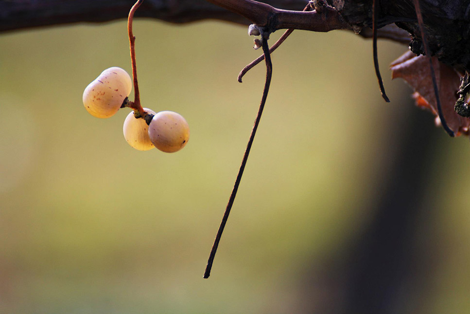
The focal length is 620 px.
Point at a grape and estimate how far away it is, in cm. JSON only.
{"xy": [107, 92], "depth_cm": 18.2}
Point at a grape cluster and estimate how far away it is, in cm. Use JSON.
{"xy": [135, 122], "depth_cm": 19.4}
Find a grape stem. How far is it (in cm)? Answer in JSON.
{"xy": [246, 152], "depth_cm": 17.3}
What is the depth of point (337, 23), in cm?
18.5
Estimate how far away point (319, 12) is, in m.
0.183
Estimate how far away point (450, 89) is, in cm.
23.3
